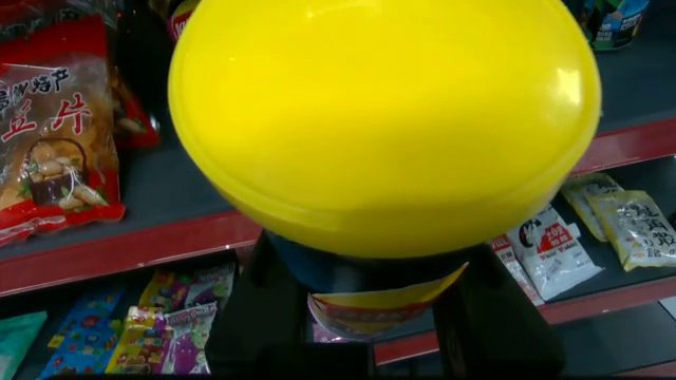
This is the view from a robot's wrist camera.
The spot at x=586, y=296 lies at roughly 64.3cm from the camera.
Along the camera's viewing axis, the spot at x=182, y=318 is 67.7cm out.
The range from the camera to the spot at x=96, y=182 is 35.7cm.
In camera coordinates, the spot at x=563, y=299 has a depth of 64.4cm.
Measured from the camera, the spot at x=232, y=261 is 78.6cm away.
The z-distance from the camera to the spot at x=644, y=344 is 90.8cm.
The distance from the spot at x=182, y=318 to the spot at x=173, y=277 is 12.6cm.
